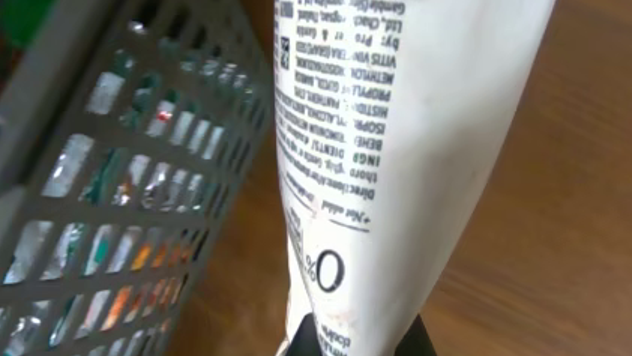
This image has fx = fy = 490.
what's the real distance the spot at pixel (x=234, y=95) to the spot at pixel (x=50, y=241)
I get 15.3cm.

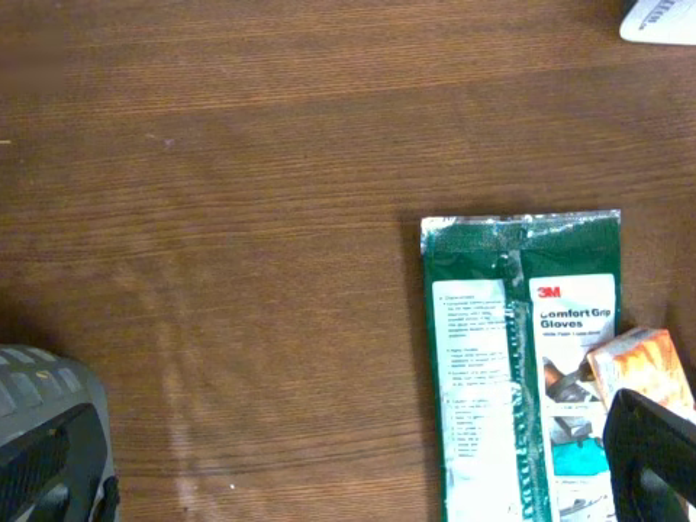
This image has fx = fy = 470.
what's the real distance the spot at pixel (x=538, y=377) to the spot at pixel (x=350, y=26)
I get 29.3cm.

